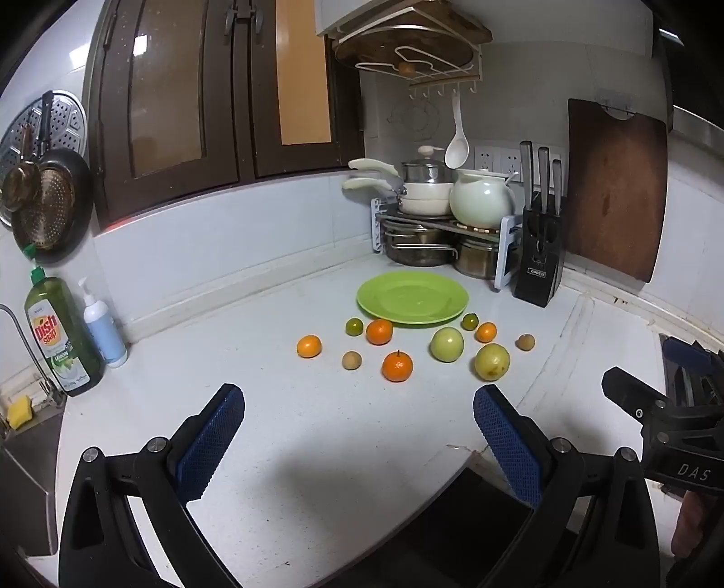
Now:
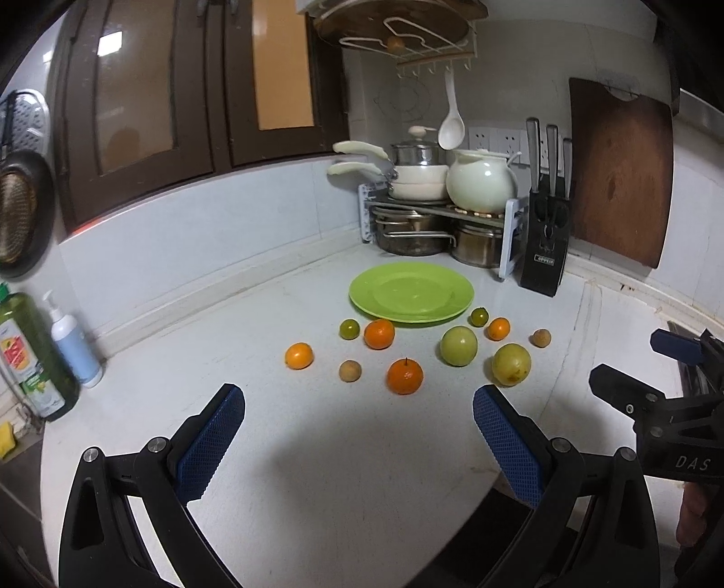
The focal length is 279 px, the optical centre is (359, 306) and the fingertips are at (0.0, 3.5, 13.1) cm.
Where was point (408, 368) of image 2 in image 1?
[399, 359]
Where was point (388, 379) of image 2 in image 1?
[383, 368]
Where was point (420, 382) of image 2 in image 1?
[410, 372]
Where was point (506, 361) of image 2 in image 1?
[486, 358]
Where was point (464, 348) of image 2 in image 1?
[451, 346]
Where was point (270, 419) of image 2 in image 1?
[280, 402]
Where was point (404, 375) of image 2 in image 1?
[396, 364]
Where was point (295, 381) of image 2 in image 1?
[305, 367]
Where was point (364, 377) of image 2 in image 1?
[363, 367]
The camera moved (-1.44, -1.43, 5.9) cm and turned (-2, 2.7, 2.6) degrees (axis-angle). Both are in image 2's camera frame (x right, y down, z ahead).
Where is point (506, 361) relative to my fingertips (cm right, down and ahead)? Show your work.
In image 1: (486, 358)
Lens distortion: too large to triangulate
Estimated depth ≈ 27.7 cm
Right of the camera ≈ 16.5 cm
Down from the camera ≈ 6.2 cm
From the fingertips = (right, down, depth) − fingertips = (16.5, 6.2, 27.7) − (0.0, 3.5, 13.1) = (16.5, 2.7, 14.6) cm
Is that point where the fingertips would close? no
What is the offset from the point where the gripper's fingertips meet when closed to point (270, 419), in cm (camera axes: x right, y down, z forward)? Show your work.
In image 1: (280, 402)
Lens distortion: too large to triangulate
Estimated depth ≈ 28.1 cm
Right of the camera ≈ -9.9 cm
Down from the camera ≈ 12.6 cm
From the fingertips = (right, down, depth) − fingertips = (-9.9, 12.6, 28.1) − (0.0, 3.5, 13.1) = (-9.9, 9.1, 15.0) cm
Is that point where the fingertips would close? no
